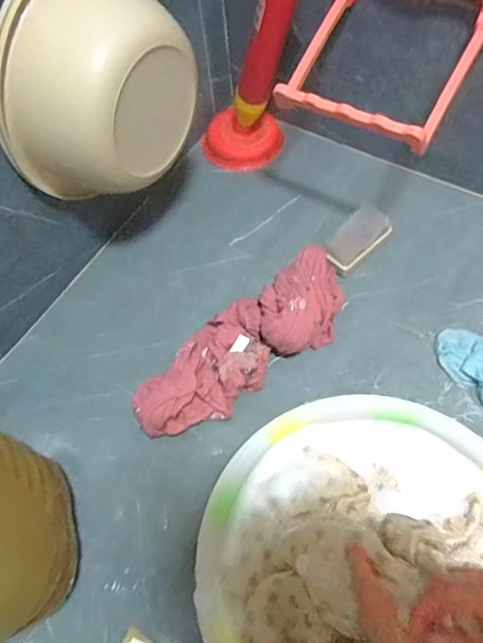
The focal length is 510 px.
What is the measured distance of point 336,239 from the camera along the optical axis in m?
0.813

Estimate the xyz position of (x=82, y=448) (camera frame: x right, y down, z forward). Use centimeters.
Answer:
(-22.0, 17.7, 70.4)

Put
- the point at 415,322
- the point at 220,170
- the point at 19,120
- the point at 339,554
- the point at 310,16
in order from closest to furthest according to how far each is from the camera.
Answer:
the point at 339,554 < the point at 19,120 < the point at 415,322 < the point at 310,16 < the point at 220,170

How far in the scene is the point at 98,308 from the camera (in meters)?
0.829

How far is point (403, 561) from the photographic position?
0.416 metres

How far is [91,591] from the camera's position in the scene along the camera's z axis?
0.609 m

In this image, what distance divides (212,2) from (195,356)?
58.4 cm

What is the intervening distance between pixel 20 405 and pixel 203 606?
1.340 feet

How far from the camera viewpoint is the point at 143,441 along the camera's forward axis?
2.347 ft

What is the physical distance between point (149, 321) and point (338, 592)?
51.1 centimetres

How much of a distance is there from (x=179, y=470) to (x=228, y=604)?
0.214 m

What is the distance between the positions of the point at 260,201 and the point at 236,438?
1.412 ft

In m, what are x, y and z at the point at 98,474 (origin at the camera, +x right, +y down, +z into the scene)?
(-0.194, 0.208, 0.687)

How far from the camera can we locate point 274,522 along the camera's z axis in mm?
561

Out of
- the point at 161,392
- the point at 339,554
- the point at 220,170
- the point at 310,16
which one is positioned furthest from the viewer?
the point at 220,170

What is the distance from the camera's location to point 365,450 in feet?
1.933

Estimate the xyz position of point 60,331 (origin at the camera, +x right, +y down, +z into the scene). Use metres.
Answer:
(-0.289, 0.017, 0.818)

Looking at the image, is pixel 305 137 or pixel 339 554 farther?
pixel 305 137

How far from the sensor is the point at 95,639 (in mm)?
585

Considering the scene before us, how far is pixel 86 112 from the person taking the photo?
2.062 ft

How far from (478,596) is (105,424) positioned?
54.6 centimetres

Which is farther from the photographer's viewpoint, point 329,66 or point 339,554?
point 329,66

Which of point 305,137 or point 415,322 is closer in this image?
point 415,322
